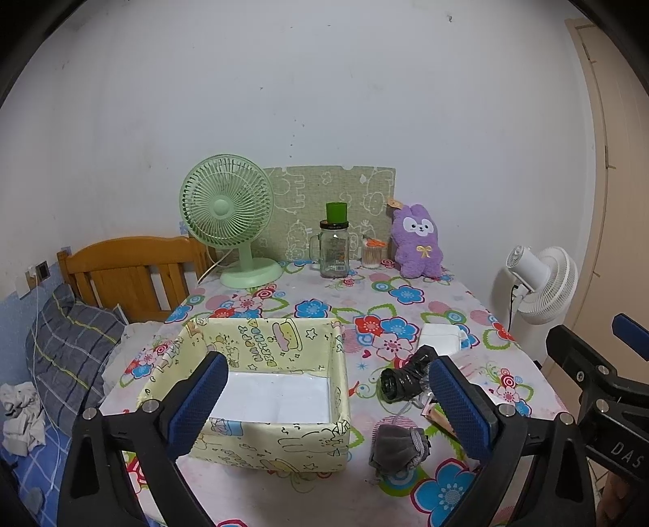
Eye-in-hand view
How far is the spot at x=340, y=483 from me, looking through this camera? Roughly is fine.

8 in

ok so the spot at x=393, y=232 and the yellow cartoon-print fabric box located at x=259, y=410, which one is further away from the camera in this shot

the spot at x=393, y=232

Need depth of the spot at x=199, y=99 from the camera. Roughly is fine.

21 in

If I'm looking through this camera, how far away is the spot at x=181, y=94? Roughly is fine.

20 in

Need depth of the spot at x=181, y=158 from the camera. Roughly is fine.

24 in

